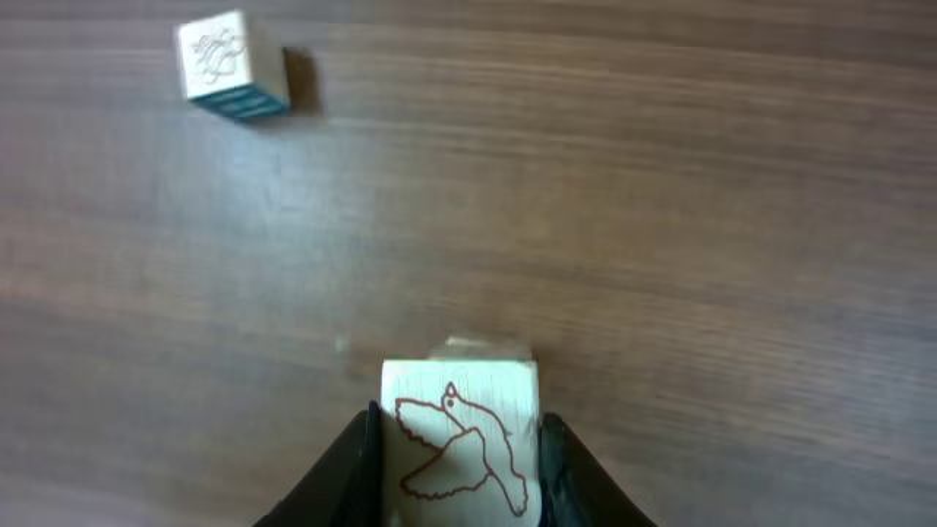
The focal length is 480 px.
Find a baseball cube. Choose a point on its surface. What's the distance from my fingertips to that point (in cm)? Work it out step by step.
Where the fingertips would meet: pixel (463, 436), depth ≈ 9.5 cm
Baseball cube: pixel (232, 68), depth ≈ 18.7 cm
Forward = object depth - fingertip depth = 18.7 - 9.5 = 9.2 cm
Right of the fingertips ≈ -9.2 cm
Down from the fingertips ≈ -11.2 cm
Total distance = √(forward² + right² + down²) = √(9.2² + (-9.2)² + (-11.2)²) = 17.2 cm
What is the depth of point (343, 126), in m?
0.21
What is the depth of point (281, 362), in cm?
21.6
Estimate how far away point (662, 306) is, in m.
0.19
